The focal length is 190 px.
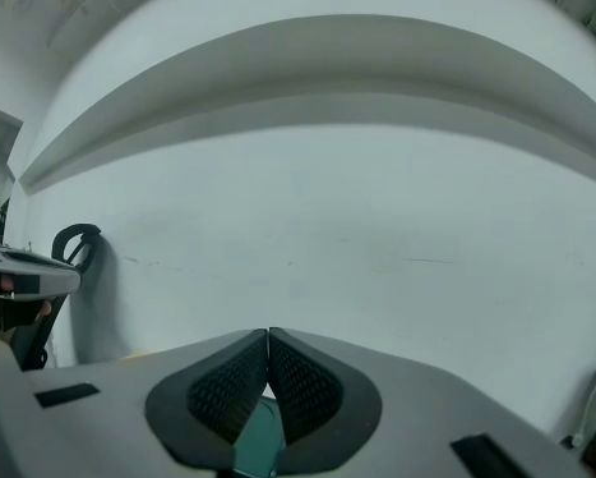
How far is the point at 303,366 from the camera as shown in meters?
0.079

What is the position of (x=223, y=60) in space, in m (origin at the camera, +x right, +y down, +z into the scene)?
(-0.159, -0.422, 0.332)

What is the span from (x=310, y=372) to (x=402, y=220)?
34.2cm

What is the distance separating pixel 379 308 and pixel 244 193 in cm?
34.9

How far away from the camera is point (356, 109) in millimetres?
379

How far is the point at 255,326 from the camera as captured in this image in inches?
14.04

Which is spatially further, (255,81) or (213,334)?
(255,81)

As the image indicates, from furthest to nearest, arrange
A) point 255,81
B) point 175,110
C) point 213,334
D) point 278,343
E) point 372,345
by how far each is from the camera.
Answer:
point 175,110
point 255,81
point 213,334
point 372,345
point 278,343

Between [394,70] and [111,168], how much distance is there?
0.941 metres

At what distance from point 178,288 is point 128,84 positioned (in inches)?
23.48

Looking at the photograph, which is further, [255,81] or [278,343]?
[255,81]

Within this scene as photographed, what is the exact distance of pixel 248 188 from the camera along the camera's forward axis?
394 mm

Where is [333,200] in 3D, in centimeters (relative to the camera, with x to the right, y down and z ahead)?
(6.9, -7.4, 36.6)

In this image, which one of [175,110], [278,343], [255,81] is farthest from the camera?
[175,110]

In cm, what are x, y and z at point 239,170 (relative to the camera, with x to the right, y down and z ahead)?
(-12.9, -15.4, 40.2)

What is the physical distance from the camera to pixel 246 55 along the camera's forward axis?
325 mm

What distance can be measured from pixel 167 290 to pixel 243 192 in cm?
30.0

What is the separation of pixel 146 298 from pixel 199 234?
242 mm

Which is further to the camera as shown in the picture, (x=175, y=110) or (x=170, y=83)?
(x=175, y=110)

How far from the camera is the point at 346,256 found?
35.1cm

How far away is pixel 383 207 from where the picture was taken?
13.86 inches

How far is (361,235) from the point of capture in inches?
13.85

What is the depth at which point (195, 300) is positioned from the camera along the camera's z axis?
38.1cm
